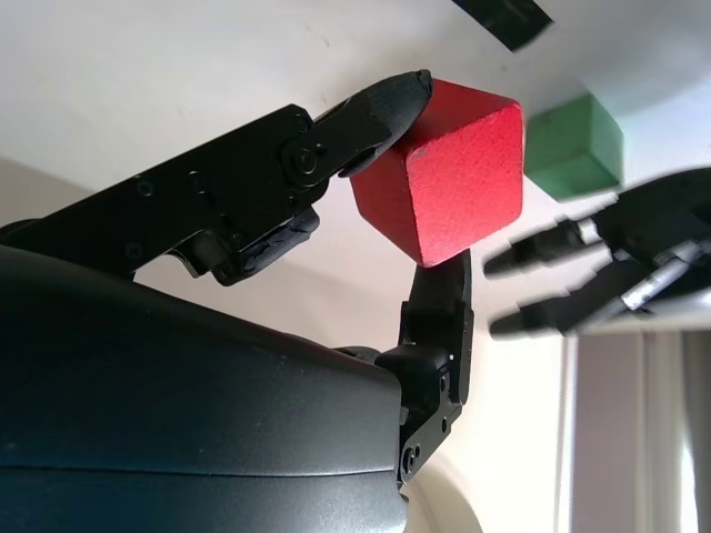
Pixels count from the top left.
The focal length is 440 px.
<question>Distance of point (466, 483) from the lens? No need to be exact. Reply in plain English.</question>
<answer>About 0.92 m.</answer>
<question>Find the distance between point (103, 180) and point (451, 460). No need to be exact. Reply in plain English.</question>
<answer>I'd say 0.82 m.</answer>
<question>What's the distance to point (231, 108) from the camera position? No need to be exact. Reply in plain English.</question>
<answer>Estimated at 0.37 m.</answer>
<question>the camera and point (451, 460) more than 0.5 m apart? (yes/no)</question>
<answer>yes</answer>
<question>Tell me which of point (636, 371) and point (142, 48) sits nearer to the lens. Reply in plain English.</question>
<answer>It looks like point (142, 48) is nearer.</answer>
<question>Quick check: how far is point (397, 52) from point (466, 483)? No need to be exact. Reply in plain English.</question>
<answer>That's roughly 0.90 m.</answer>
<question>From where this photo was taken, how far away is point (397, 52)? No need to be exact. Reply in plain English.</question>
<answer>0.28 m or so.</answer>
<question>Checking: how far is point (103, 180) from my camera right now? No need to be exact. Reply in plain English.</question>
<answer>It's 0.57 m away.</answer>
